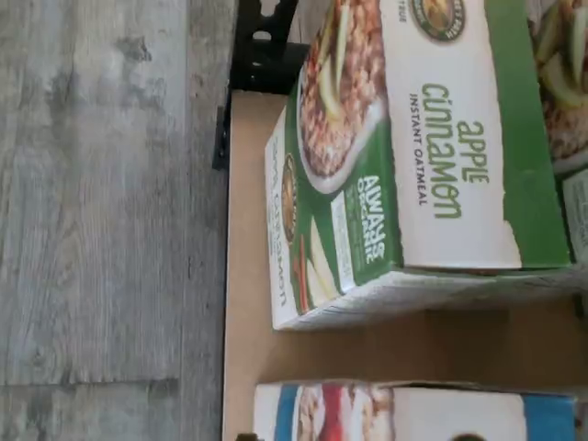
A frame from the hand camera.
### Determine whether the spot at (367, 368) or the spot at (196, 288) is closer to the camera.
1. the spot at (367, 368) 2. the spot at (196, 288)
1. the spot at (367, 368)

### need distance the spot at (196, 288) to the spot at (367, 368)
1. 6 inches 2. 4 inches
1. 6 inches

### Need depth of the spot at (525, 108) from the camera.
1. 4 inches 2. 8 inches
2. 8 inches

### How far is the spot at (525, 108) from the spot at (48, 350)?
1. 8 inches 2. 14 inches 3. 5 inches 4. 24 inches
2. 14 inches

